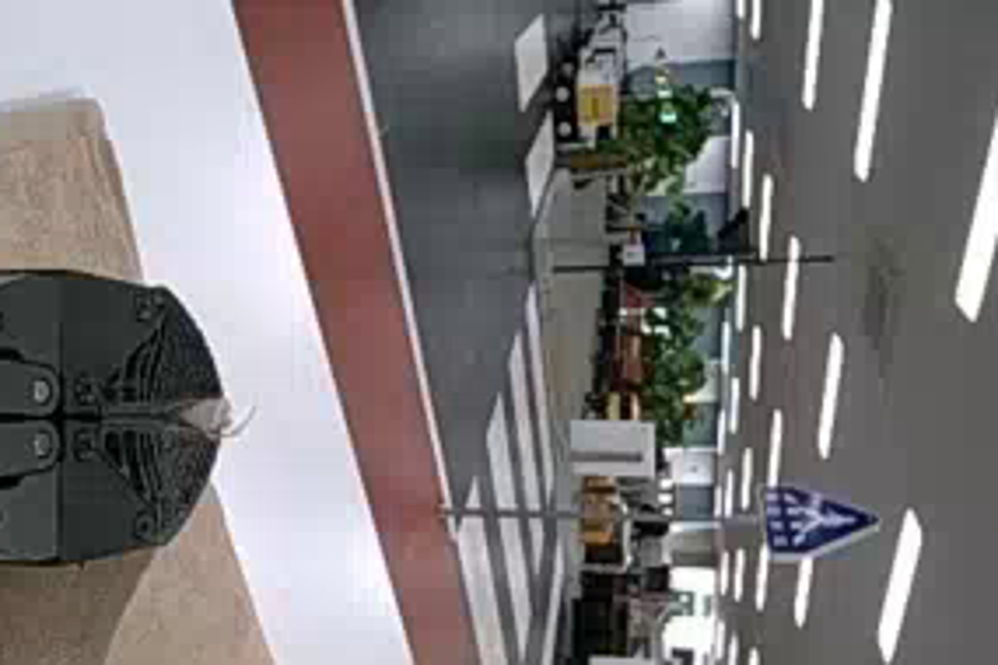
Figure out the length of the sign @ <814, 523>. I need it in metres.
about 0.47m
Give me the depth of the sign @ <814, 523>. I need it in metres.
about 3.36m
